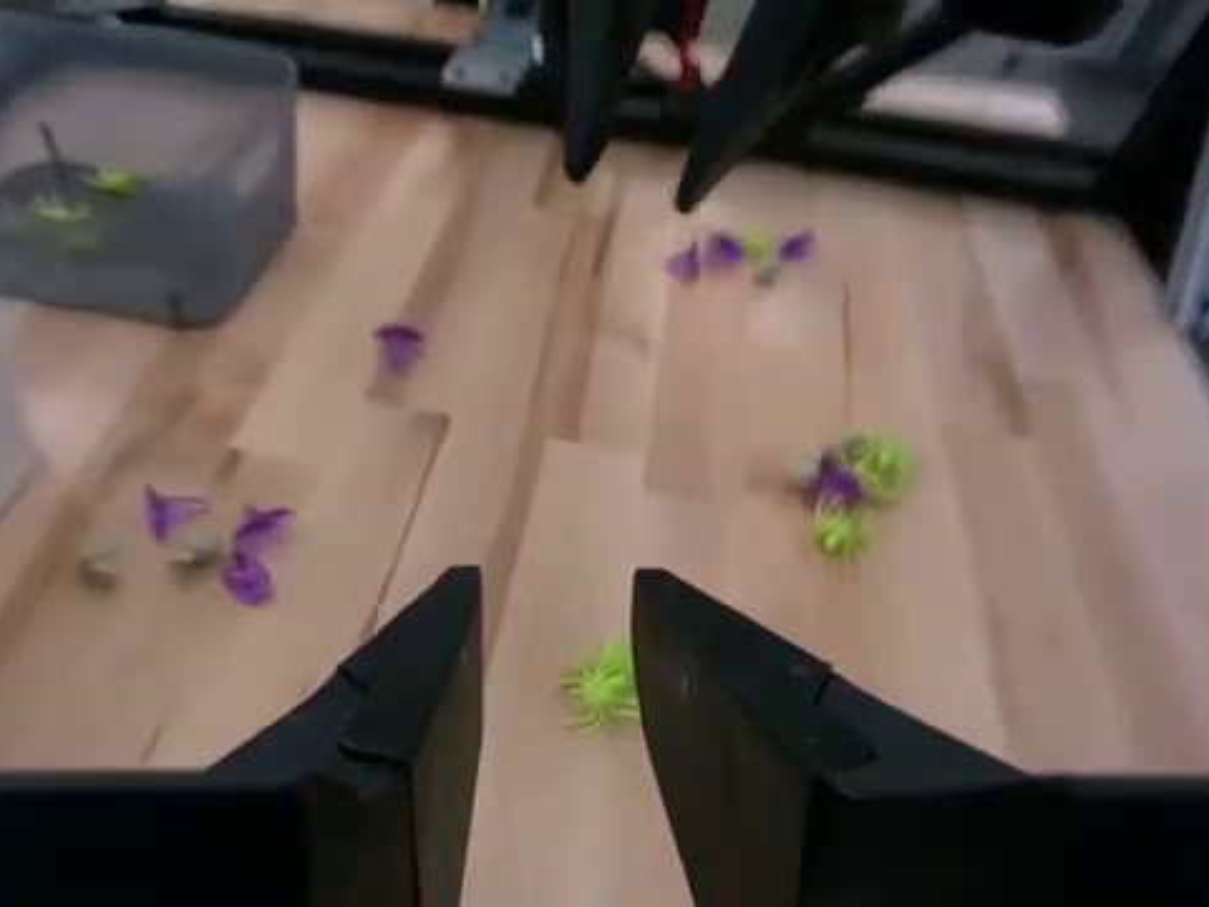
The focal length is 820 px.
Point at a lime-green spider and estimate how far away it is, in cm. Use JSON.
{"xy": [598, 681], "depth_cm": 27.9}
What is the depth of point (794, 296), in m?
0.439
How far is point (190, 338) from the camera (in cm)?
39.1
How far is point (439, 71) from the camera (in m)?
0.558
